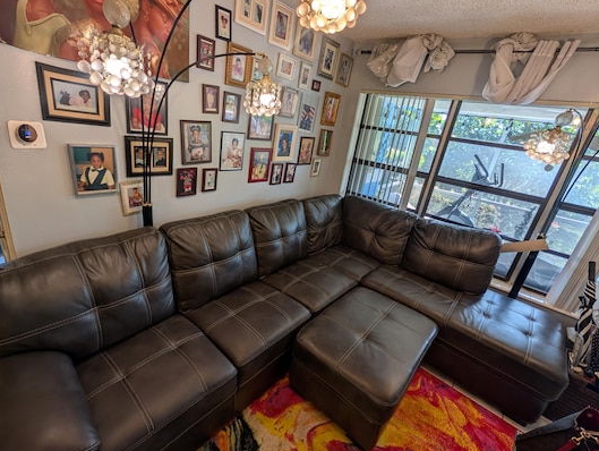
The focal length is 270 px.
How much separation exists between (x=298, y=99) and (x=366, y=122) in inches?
39.3

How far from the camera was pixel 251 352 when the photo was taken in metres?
1.36

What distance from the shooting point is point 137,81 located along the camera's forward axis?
1.01 meters

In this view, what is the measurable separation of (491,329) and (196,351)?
5.93 feet

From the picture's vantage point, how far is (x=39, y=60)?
1.12m

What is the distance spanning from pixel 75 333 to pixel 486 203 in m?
3.19

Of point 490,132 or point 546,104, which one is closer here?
point 546,104

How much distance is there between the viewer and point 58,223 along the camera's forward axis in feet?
4.39

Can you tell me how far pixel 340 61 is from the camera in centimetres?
269

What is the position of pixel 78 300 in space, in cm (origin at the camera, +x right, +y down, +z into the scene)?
(-97, 33, 114)

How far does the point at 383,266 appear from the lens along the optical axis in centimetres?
248

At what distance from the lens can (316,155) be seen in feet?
9.51

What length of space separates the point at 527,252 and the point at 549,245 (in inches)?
8.4

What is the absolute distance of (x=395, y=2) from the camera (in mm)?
1874

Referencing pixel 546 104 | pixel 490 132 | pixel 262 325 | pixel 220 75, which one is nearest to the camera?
pixel 262 325

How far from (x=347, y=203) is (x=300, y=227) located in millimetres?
743

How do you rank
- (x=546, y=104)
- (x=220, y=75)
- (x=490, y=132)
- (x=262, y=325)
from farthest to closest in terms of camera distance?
1. (x=490, y=132)
2. (x=546, y=104)
3. (x=220, y=75)
4. (x=262, y=325)

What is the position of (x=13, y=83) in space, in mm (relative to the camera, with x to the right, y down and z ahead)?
(-1190, -588, 1078)

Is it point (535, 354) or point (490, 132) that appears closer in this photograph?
point (535, 354)

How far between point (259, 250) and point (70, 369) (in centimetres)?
123

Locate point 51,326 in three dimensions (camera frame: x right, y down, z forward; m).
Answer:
(-1.02, 0.42, 1.06)

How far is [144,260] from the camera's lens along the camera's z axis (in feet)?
4.56

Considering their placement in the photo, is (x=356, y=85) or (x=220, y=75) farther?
(x=356, y=85)
